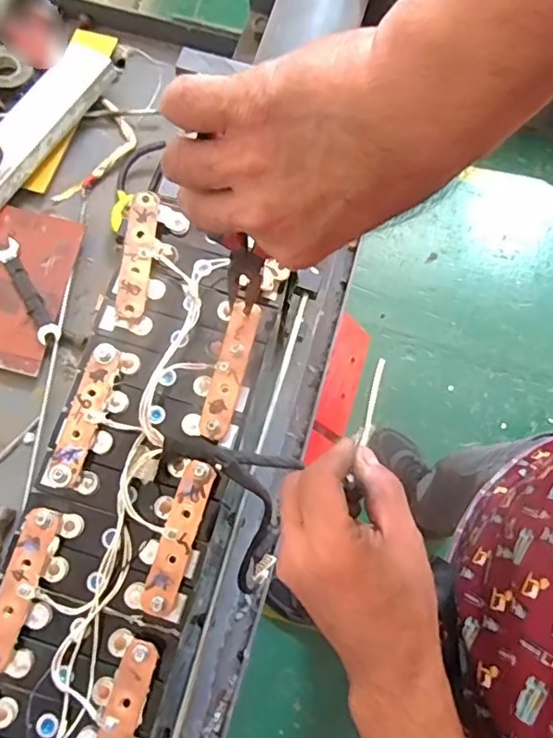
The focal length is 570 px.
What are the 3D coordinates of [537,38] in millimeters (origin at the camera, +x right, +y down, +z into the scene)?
(87, -110, 195)

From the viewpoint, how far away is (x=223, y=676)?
0.641 meters

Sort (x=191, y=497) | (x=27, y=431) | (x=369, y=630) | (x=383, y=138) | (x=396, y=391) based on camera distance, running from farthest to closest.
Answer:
1. (x=396, y=391)
2. (x=27, y=431)
3. (x=191, y=497)
4. (x=369, y=630)
5. (x=383, y=138)

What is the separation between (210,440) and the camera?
0.412m

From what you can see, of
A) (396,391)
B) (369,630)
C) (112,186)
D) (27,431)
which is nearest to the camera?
(369,630)

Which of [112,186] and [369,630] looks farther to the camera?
[112,186]

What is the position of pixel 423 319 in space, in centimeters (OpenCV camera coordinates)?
(38.3, -12.9, 150.3)

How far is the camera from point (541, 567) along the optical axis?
0.987ft

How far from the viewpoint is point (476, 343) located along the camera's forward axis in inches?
59.39

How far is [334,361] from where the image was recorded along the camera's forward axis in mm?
1434

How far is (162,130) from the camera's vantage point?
0.839 metres

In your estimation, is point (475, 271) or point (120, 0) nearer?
point (475, 271)

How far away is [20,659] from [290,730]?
108.4 centimetres

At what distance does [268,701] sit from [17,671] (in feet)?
3.472

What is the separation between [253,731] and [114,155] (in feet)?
3.951

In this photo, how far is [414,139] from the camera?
22.7cm

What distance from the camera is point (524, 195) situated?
1.620m

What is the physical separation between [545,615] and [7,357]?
2.148 feet

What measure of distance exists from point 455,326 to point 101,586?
1.295 m

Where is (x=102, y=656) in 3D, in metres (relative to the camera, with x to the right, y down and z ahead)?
(-0.119, 0.196, 0.381)

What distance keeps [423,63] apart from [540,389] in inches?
56.54

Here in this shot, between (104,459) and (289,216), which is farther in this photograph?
(104,459)

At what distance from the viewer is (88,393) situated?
41.5 cm
